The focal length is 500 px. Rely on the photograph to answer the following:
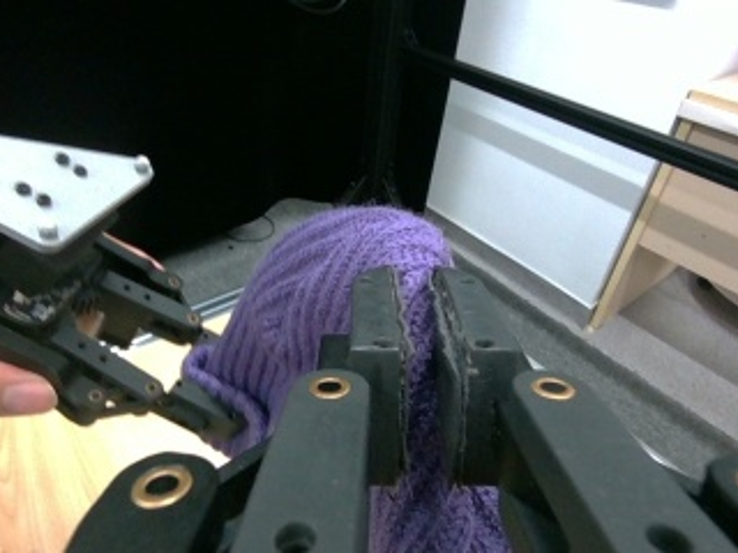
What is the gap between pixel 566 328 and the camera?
5.062 feet

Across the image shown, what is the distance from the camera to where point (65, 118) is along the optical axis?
128.4 centimetres

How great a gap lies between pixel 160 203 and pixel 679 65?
4.802 feet

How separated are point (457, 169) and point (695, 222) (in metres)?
0.757

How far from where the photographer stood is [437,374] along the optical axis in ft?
0.308

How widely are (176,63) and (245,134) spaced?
32.0 cm

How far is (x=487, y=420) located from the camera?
7.8 cm

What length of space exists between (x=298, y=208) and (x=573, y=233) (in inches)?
41.95

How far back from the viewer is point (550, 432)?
0.198 ft

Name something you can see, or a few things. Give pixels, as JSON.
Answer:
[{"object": "hat", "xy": [310, 289]}]

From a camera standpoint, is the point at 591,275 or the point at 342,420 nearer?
the point at 342,420

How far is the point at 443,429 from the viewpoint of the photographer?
0.089 metres

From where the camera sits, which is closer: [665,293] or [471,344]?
[471,344]

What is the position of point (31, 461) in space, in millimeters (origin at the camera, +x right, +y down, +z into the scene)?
(-310, 171, 458)

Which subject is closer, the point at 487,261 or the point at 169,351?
the point at 169,351

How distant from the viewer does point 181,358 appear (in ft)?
1.874

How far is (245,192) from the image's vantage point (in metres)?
1.778

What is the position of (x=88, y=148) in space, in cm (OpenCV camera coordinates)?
(-76.4, -35.0, 136.2)
